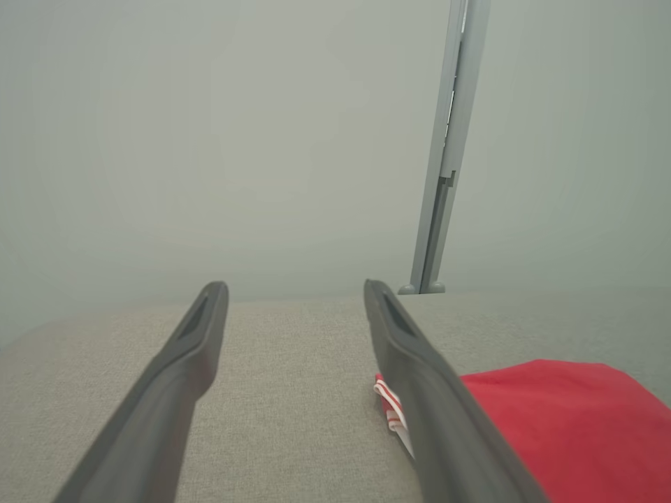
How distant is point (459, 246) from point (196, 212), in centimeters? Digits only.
59.8

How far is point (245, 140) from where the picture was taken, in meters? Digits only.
0.650

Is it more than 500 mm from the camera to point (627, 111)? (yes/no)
yes

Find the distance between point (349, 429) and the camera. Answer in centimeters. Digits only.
27.4

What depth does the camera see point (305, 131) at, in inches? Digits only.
26.4

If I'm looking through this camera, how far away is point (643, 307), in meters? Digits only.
0.517

